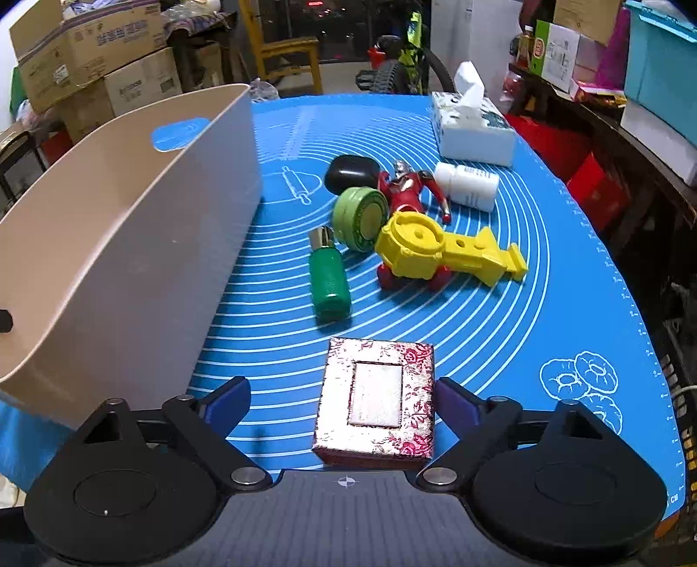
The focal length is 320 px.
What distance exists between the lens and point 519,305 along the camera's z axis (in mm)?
218

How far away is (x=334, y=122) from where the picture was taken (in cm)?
43.7

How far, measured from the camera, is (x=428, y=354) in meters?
0.159

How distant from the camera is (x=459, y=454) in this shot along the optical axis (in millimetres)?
66

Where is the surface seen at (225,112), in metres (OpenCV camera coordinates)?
(-0.082, -0.131, 0.180)

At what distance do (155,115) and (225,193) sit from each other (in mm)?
177

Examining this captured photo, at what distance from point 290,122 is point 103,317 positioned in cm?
45.2

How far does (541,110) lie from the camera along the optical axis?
0.922 metres

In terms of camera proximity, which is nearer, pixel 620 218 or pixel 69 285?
pixel 69 285

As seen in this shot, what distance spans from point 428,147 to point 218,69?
1.524 meters

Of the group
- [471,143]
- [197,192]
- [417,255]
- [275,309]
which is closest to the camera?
[197,192]

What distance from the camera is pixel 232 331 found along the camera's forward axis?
218mm

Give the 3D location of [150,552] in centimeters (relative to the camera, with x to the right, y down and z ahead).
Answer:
(-3.0, 3.8, 3.2)

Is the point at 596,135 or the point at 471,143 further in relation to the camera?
the point at 596,135

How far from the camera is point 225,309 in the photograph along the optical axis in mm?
230

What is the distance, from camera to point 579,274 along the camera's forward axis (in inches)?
9.28

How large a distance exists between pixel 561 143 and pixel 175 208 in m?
1.121

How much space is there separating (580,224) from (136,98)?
1155 millimetres

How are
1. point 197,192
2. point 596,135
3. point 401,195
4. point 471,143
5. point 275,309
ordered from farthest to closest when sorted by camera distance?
point 596,135 > point 471,143 > point 401,195 > point 275,309 > point 197,192

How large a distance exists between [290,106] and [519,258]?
0.484m

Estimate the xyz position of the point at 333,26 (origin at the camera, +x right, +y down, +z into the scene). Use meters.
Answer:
(-0.137, -2.574, 2.167)

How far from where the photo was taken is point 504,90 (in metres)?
1.023

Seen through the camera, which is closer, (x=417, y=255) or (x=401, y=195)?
(x=417, y=255)
